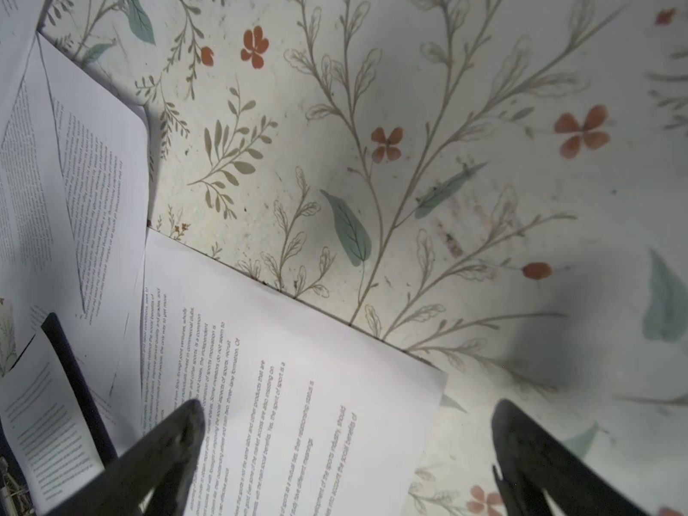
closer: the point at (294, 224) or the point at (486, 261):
The point at (486, 261).
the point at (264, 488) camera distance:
17 centimeters.
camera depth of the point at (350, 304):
13 centimeters.
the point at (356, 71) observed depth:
11 centimeters.
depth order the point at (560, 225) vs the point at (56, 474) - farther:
The point at (56, 474).
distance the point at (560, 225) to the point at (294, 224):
10 centimeters.
